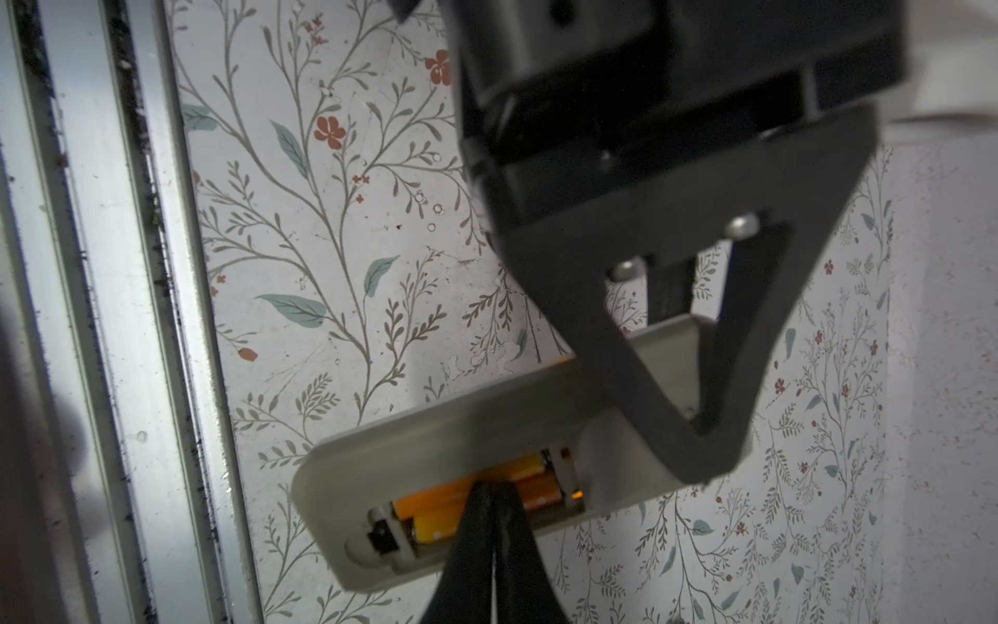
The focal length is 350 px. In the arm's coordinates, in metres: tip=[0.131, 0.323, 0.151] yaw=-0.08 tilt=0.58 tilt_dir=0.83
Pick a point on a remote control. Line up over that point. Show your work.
Remote control: pixel (431, 447)
Spot straight below the gripper: (411, 385)
Gap right in the picture ≈ -0.016 m (as if seen from straight overhead; perspective puts the point's pixel right of the landing spot)
Gap up in the picture ≈ 0.016 m (as if seen from straight overhead; perspective puts the point's pixel below the landing spot)
Picture right, in the arm's axes = (cos(yaw), sin(yaw)) = (cos(-0.08), sin(-0.08)) = (0.997, -0.080)
Picture up, in the arm's axes = (-sin(yaw), cos(yaw)) = (0.080, 0.997)
Move = gap right × picture right + gap up × picture up = -0.016 × (0.997, -0.080) + 0.016 × (0.080, 0.997) = (-0.015, 0.017) m
New position = tip + move = (0.131, 0.323) + (-0.015, 0.017) = (0.116, 0.340) m
Length of the move = √((-0.015)² + 0.017²) = 0.023 m
Lined up before the move (within 0.02 m)? 0.023 ≥ 0.02, so no
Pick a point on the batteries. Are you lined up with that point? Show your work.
Batteries: pixel (431, 510)
Spot straight below the gripper: (411, 385)
Gap right in the picture ≈ -0.015 m (as if seen from straight overhead; perspective puts the point's pixel right of the landing spot)
Gap up in the picture ≈ -0.002 m
Picture right, in the arm's axes = (cos(yaw), sin(yaw)) = (cos(-0.08), sin(-0.08)) = (0.997, -0.080)
Picture up, in the arm's axes = (-sin(yaw), cos(yaw)) = (0.080, 0.997)
Move = gap right × picture right + gap up × picture up = -0.015 × (0.997, -0.080) + (-0.002) × (0.080, 0.997) = (-0.015, -0.001) m
New position = tip + move = (0.131, 0.323) + (-0.015, -0.001) = (0.116, 0.322) m
Length of the move = √((-0.015)² + (-0.001)²) = 0.015 m
Lined up (within 0.02 m)? 0.015 < 0.02, so yes
